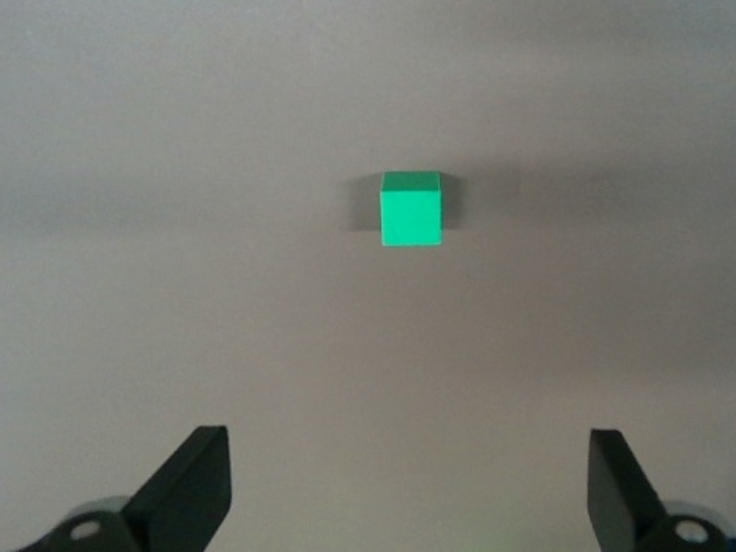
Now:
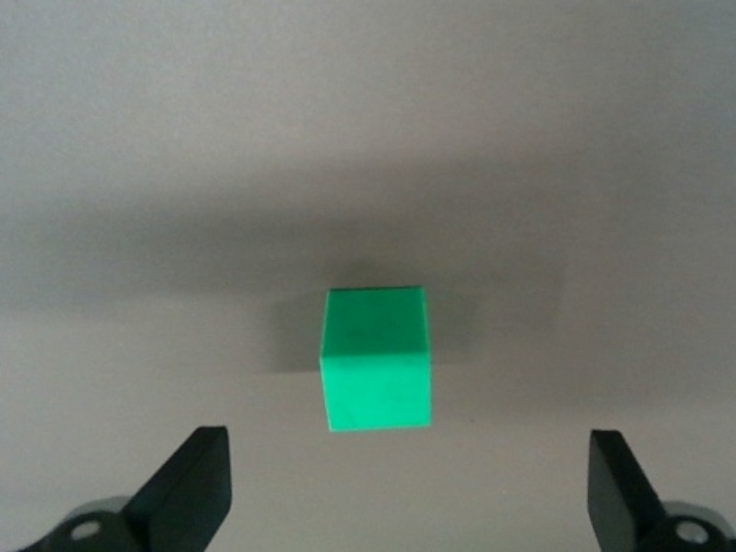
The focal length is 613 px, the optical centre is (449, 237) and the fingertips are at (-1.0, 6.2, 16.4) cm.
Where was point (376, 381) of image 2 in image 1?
[411, 207]
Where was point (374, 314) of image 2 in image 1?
[412, 176]
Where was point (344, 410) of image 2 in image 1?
[391, 230]
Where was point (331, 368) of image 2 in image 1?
[388, 197]
